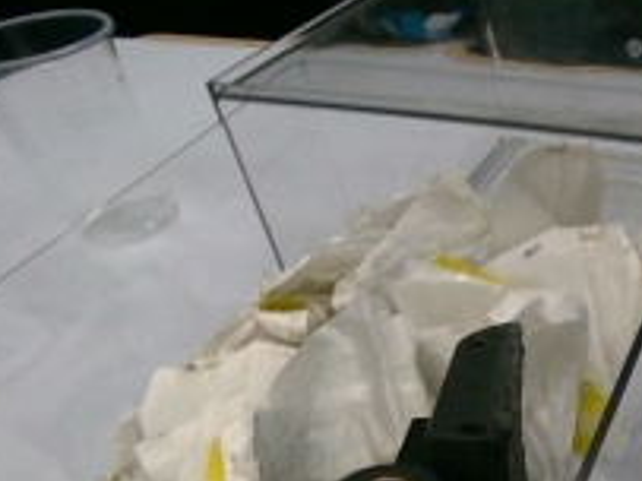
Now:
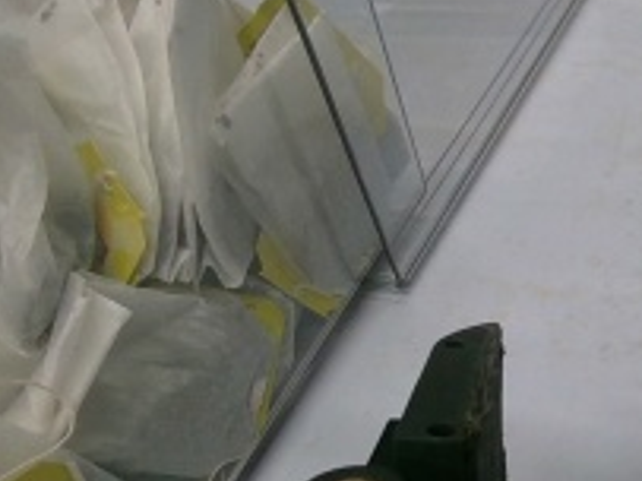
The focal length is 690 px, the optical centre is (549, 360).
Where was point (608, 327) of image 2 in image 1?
out of view
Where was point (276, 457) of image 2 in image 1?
out of view
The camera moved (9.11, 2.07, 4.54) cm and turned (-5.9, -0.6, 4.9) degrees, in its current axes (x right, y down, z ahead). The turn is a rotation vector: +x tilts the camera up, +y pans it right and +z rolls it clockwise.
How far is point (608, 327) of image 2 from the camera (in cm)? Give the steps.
Same point in image 1: out of view, so can't triangulate
Depth by eye ≈ 16.8 cm
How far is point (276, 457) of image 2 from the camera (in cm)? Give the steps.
Same point in image 1: out of view, so can't triangulate
Depth by eye ≈ 15.6 cm
